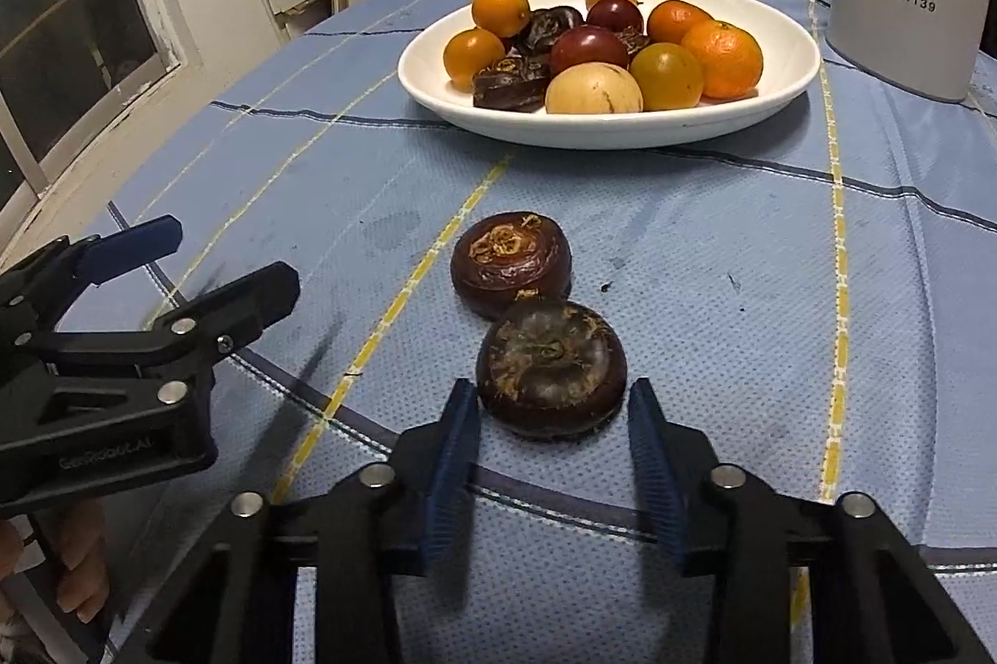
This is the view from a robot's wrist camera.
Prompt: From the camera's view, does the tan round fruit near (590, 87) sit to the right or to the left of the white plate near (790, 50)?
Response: Left

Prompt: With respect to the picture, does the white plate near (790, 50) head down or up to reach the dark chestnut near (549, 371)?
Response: Down

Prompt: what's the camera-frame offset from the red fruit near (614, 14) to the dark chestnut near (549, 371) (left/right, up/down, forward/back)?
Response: Left 0.039 meters, down 0.188 meters, back 0.130 meters

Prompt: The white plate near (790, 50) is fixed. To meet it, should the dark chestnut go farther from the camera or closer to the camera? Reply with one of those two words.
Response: Farther

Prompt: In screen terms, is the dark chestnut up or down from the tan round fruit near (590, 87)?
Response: Down

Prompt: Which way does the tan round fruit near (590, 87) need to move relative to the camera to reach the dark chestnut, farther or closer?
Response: Closer

